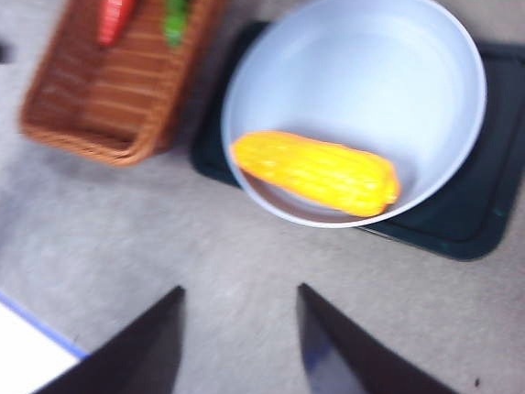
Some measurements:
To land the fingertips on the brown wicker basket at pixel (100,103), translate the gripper 16 centimetres left, 0 centimetres up and 37 centimetres forward.
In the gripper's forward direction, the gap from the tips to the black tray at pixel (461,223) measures 16 centimetres.
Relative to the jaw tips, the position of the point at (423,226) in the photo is higher.
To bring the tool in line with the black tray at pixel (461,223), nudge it right.
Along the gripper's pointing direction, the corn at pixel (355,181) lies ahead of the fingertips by 16 centimetres.
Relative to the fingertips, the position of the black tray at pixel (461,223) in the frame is higher.
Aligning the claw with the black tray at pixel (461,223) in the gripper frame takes 15 centimetres right and 5 centimetres down.
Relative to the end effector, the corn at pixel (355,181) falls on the right.
